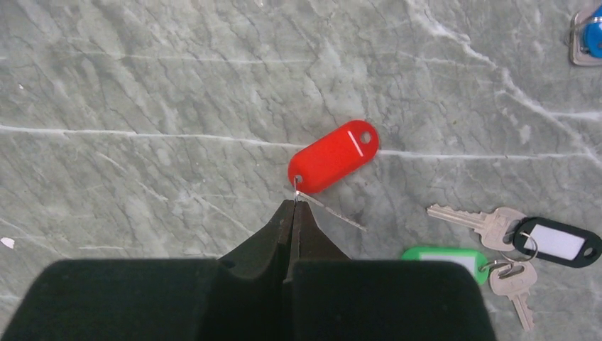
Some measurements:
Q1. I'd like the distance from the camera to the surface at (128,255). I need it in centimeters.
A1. 19.7 centimeters or so.

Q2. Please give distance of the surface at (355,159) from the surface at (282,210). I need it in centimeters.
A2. Straight line: 4.7 centimeters.

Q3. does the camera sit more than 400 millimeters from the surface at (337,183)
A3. No

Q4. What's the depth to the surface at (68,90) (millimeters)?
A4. It's about 162 millimeters away.

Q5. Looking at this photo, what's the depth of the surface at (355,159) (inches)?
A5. It's about 5.9 inches away.

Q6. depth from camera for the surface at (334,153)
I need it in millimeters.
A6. Close to 149 millimeters.

